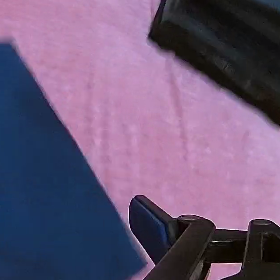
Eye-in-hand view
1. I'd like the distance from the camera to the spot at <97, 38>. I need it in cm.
54.9 cm
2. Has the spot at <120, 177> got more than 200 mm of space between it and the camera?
Yes
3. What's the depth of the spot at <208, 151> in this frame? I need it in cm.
54.9 cm
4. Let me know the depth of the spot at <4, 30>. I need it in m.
0.469 m
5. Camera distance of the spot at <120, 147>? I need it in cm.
47.4 cm
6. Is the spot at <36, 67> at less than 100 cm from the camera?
Yes
